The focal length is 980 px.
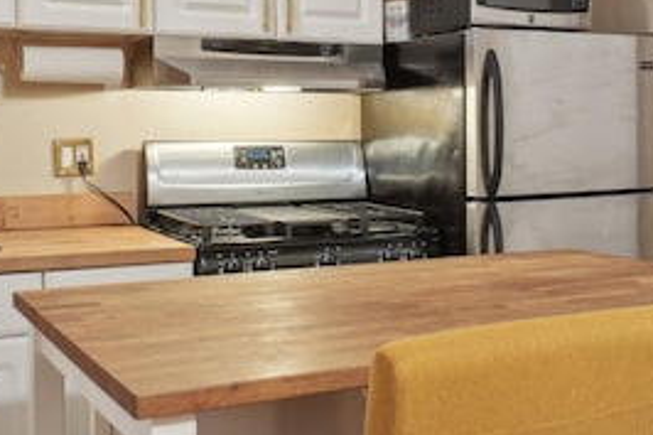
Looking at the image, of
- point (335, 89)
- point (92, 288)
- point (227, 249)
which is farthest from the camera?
point (335, 89)

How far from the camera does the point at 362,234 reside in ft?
9.71

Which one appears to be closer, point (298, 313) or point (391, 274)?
point (298, 313)

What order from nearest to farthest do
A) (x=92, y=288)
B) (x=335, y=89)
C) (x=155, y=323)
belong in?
1. (x=155, y=323)
2. (x=92, y=288)
3. (x=335, y=89)

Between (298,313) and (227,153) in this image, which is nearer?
(298,313)

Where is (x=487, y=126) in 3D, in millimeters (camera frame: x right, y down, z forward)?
(490, -276, 2933)

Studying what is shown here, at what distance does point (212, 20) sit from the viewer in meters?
3.03

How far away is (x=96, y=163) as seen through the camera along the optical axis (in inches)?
128

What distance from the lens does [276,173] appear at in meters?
3.45

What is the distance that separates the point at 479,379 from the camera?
106 centimetres

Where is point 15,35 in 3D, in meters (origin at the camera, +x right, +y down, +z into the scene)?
(-0.96, -0.57, 3.06)

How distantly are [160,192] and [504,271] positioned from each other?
1542 millimetres

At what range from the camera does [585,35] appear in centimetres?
308

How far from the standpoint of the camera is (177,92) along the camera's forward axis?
3.37 m

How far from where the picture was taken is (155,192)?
3.25m

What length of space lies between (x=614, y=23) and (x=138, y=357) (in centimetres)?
271

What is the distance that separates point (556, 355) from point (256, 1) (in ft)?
7.22

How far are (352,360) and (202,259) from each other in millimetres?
1532

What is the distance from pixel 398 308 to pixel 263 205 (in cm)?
183

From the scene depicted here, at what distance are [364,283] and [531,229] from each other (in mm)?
1278

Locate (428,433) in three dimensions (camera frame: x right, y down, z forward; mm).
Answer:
(110, 229, 1059)

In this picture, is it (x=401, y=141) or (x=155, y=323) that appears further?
(x=401, y=141)

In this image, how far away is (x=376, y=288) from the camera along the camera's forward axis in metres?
1.82
